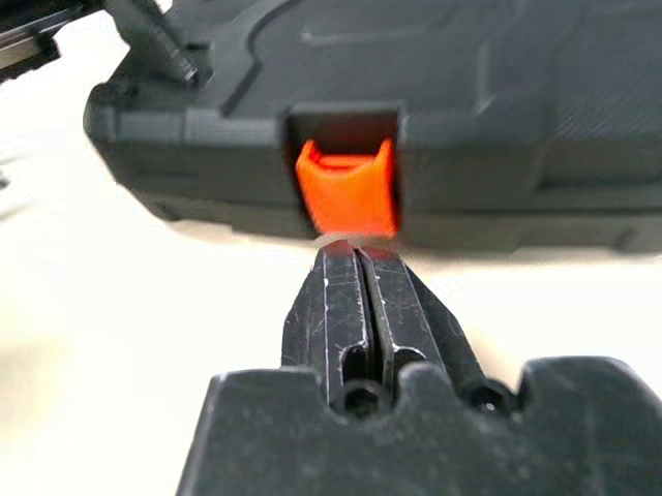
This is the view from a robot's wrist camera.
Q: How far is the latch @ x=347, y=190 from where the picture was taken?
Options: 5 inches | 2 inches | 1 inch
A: 5 inches
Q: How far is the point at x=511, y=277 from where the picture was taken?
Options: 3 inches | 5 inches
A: 5 inches
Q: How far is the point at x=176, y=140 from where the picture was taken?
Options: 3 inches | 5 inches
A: 5 inches
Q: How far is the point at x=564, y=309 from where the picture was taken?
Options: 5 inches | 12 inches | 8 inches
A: 5 inches
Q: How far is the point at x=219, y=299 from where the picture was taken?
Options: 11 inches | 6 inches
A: 6 inches
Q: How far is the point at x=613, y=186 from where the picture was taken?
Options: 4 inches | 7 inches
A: 4 inches
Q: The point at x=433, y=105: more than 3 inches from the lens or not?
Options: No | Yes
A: Yes
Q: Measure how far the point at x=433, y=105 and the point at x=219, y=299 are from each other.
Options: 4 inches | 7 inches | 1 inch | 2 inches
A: 4 inches
